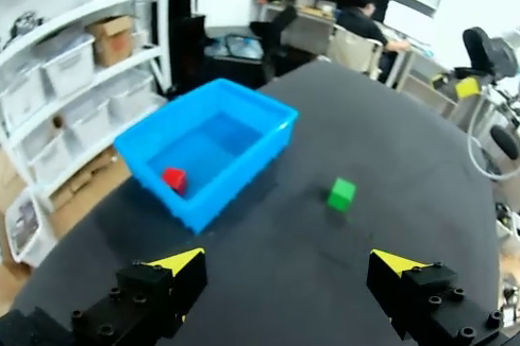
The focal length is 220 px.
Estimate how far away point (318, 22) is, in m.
2.48
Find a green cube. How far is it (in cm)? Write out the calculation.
Pixel: (340, 193)
Opposite edges: (334, 209), (348, 180)
Span in pixels = sqrt((348 - 334)**2 + (209 - 180)**2) = 32 px
True span ~ 4.8 cm
Depth = focal length * true span / span in pixels = 220 * 4.8 / 32 = 33.0 cm
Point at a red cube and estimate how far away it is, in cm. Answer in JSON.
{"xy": [173, 179], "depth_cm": 26.0}
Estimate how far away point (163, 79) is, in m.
1.25
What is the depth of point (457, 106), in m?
2.00
